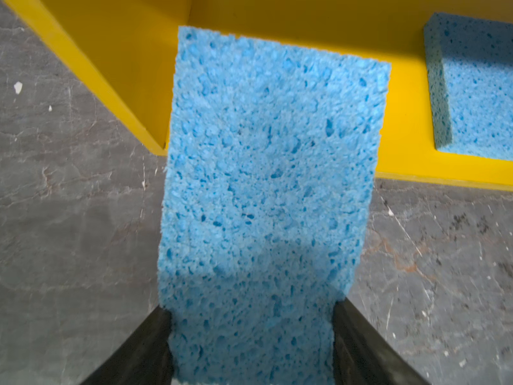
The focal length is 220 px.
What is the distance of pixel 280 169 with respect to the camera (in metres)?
0.072

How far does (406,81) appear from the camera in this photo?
0.184 m

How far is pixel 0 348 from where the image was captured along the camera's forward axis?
13.6cm

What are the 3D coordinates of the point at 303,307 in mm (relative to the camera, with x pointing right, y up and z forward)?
(16, -37, 77)

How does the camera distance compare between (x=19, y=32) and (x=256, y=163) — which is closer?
(x=256, y=163)

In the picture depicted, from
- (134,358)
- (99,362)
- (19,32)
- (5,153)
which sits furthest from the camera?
(19,32)

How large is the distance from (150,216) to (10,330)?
0.337 ft

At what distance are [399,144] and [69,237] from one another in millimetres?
256

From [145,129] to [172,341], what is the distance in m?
0.107

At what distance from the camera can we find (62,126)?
6.60 inches

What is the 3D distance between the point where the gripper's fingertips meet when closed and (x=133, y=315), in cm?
9.8

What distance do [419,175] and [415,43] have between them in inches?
4.70

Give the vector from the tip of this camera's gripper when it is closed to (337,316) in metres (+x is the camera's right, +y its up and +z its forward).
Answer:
(0.032, 0.003, -0.013)

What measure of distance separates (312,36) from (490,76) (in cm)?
14.8

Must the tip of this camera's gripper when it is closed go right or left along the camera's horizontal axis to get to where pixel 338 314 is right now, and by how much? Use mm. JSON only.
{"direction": "right", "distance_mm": 32}

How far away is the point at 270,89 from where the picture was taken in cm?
7.0

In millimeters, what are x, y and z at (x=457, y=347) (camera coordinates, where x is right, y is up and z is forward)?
(138, -99, 154)

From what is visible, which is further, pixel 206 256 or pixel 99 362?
pixel 99 362

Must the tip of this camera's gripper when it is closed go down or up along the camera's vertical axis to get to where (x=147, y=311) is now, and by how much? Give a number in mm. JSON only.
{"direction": "down", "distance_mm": 27}

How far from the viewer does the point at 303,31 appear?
187 millimetres

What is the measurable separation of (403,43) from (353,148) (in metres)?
0.193

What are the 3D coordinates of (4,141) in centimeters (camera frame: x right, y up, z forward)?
(-19.4, 3.7, 16.2)

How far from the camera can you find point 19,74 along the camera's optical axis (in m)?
0.175

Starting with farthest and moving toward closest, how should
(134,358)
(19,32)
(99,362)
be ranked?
(19,32)
(99,362)
(134,358)

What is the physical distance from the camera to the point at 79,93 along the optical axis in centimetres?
17.4

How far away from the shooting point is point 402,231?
169 millimetres

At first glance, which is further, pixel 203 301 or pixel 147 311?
pixel 147 311
